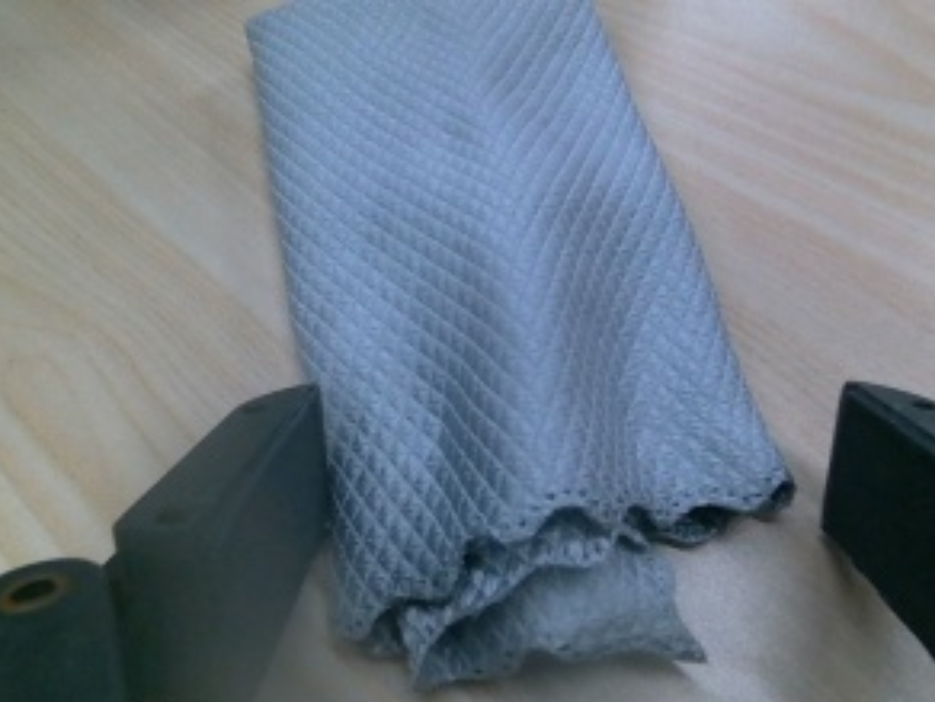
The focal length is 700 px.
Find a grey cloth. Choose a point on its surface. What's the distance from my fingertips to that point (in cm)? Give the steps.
Where the fingertips would meet: at (569, 424), depth: about 11.2 cm
Grey cloth: at (545, 431), depth: about 8.6 cm
Ahead = object depth - fingertip depth = 8.6 - 11.2 = -2.6 cm
Right of the fingertips: about -0.5 cm
Down from the fingertips: about -0.1 cm
Distance = sqrt(ahead^2 + right^2 + down^2) = sqrt((-2.6)^2 + (-0.5)^2 + (-0.1)^2) = 2.6 cm
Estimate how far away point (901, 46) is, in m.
0.157
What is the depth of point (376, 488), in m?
0.095
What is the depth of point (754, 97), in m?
0.150
